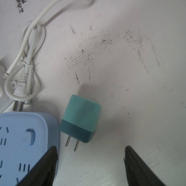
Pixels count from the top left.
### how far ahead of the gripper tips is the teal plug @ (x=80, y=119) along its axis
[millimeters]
Roughly 36 millimeters.

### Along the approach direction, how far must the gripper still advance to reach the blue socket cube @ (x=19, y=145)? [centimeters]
2.9 centimeters or so.

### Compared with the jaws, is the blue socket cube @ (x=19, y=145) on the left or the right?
Should be left.

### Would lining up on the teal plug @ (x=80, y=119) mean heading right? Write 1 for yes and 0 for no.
0

